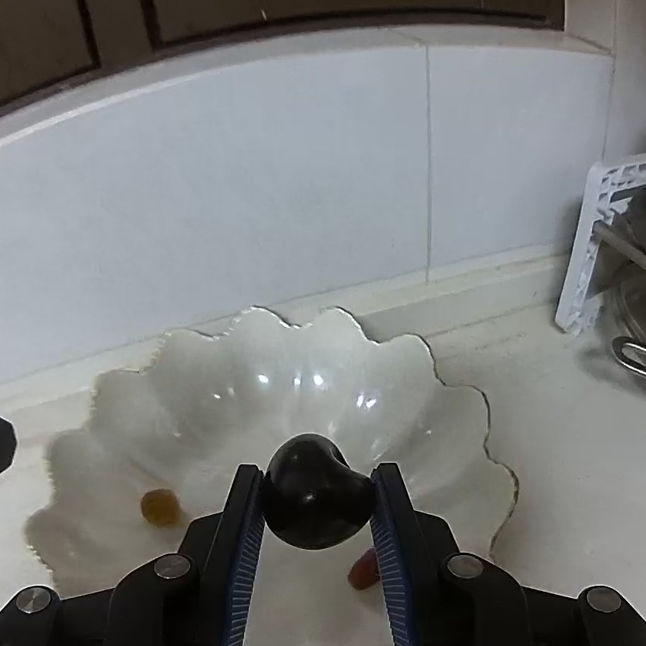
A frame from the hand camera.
[request] Am I right that the glossy black lobed fruit seen at (311,499) is wider than 0.013 m? Write 1 for yes and 0 for no.
[reply] 1
[request] Please tell me the depth of the scalloped bowl seen at (214,403) as seen from the camera.
[reply] roughly 0.347 m
[request] Please report the distance between the lens and the glossy black lobed fruit seen at (311,499).
[reply] roughly 0.108 m
